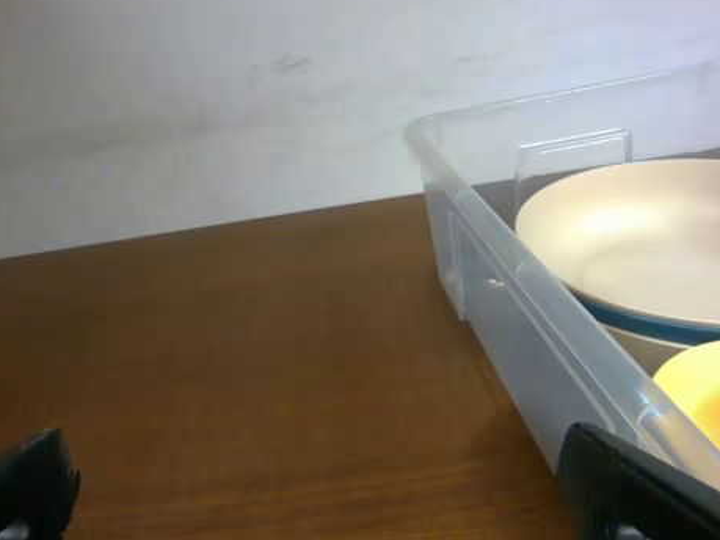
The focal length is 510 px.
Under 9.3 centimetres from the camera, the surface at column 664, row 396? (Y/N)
N
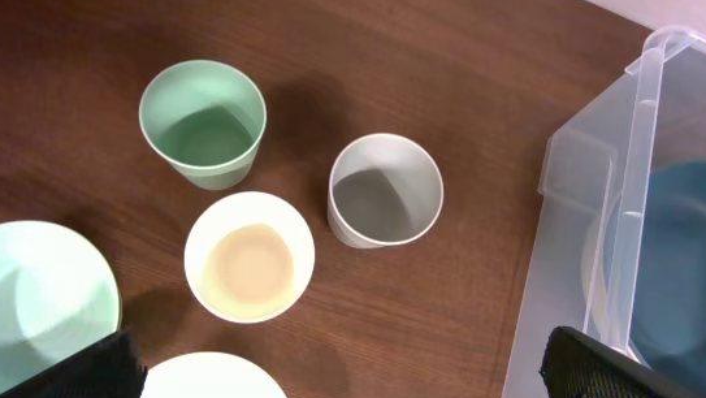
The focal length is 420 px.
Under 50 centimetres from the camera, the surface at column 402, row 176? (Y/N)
Y
